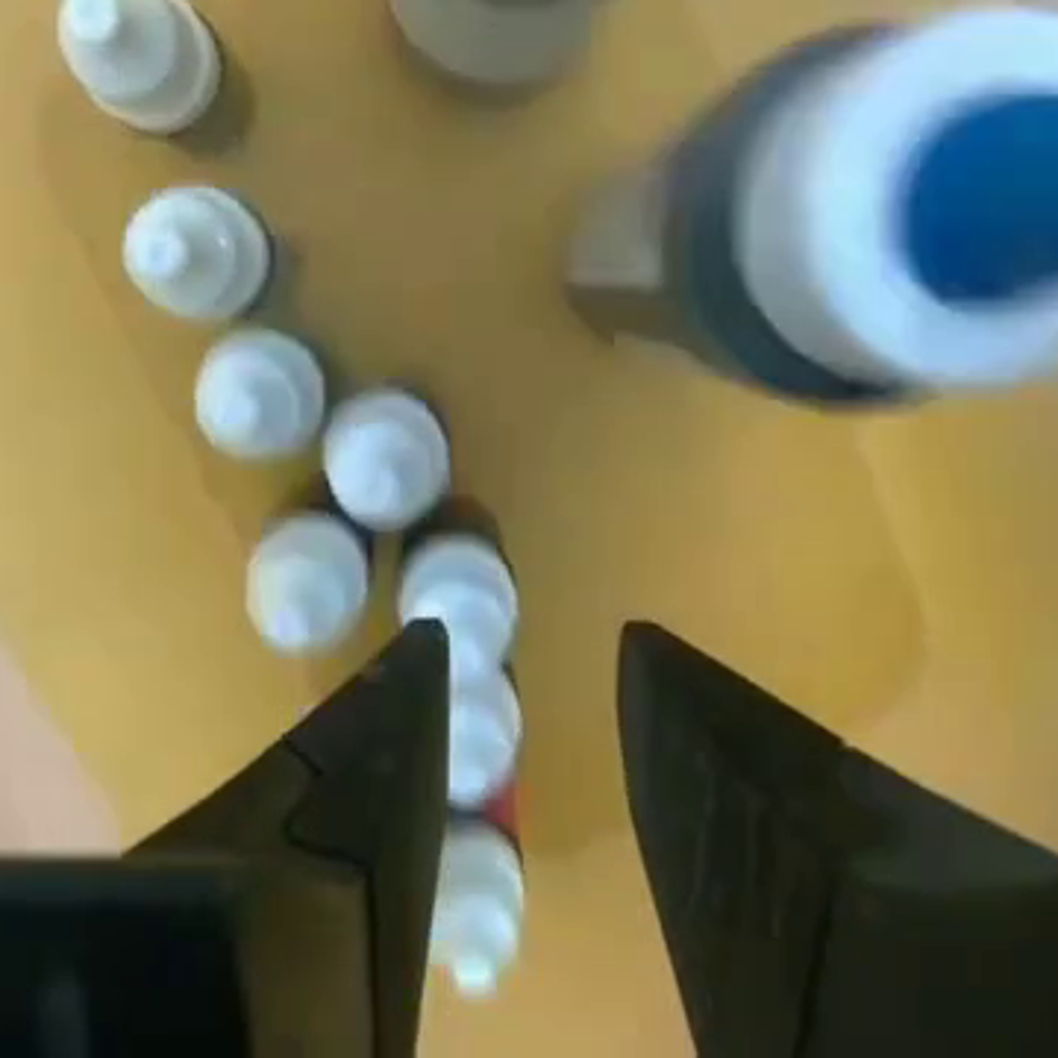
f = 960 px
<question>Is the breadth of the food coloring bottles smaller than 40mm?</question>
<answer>yes</answer>
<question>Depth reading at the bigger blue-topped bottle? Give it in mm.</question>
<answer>64mm</answer>
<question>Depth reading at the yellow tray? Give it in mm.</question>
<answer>182mm</answer>
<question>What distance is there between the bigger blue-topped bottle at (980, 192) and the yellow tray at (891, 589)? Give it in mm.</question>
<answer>132mm</answer>
